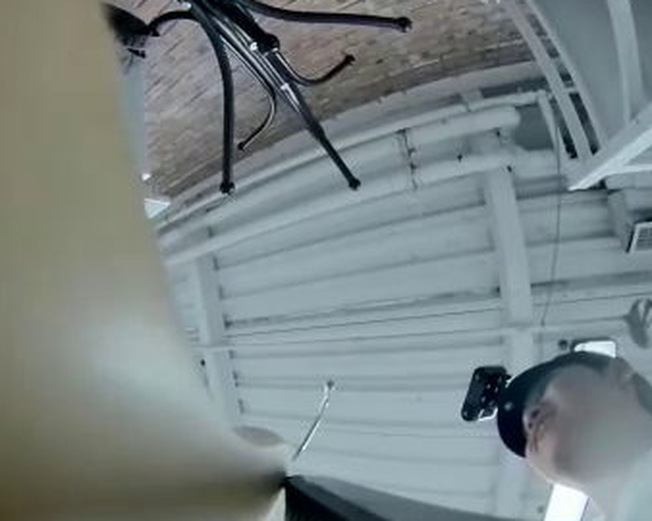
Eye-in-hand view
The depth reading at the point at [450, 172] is 131 cm.
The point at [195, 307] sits 205 cm from the camera.
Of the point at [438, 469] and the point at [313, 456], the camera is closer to the point at [438, 469].
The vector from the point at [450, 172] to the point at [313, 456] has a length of 205 cm.
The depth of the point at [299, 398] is 197 cm.
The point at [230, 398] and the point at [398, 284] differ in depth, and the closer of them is the point at [398, 284].
